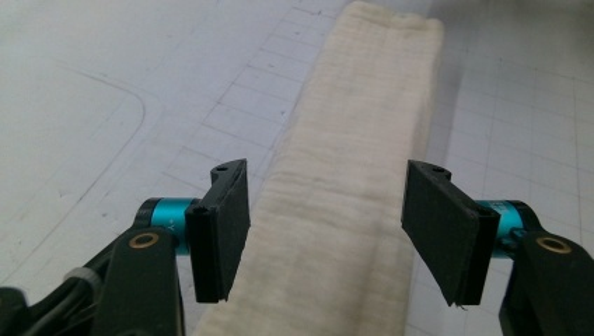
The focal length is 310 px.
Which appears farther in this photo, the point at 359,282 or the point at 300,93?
the point at 300,93

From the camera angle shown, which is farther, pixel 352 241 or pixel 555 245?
pixel 352 241

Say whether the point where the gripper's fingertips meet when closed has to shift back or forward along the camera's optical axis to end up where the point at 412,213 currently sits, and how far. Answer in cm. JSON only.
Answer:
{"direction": "back", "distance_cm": 1.7}

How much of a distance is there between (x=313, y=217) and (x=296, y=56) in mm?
135

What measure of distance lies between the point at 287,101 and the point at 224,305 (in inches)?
5.08

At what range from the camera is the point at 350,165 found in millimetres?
152

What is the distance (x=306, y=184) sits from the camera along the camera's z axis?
0.484 ft

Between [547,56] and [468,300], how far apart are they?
24.0 centimetres

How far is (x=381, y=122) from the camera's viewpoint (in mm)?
165

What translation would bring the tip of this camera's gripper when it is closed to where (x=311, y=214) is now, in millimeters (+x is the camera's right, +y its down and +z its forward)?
(-3, 14, 26)

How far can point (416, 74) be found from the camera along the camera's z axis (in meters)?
0.182

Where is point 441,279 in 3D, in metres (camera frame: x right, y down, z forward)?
(0.037, 0.028, 0.077)

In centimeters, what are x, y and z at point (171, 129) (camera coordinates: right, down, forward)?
(-7.8, -2.4, 18.8)

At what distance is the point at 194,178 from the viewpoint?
170 mm

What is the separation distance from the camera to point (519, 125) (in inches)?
7.52

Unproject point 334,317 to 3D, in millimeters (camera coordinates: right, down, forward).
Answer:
(14, 59, 119)

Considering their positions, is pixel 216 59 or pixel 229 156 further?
pixel 216 59

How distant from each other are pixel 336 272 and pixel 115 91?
7.32 inches

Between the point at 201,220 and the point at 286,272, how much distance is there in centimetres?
7.6

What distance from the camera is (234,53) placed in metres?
0.225

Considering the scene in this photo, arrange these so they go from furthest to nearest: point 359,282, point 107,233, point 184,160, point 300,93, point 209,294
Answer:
point 300,93
point 184,160
point 107,233
point 359,282
point 209,294

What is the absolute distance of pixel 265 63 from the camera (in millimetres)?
219

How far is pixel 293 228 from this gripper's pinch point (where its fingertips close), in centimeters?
3.3

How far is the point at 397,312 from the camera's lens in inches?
4.77

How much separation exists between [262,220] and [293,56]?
0.136 metres

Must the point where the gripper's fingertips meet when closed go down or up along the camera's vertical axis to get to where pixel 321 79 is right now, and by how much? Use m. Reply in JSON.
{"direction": "up", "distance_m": 0.061}

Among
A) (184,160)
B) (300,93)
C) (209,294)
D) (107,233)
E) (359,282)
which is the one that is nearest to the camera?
(209,294)
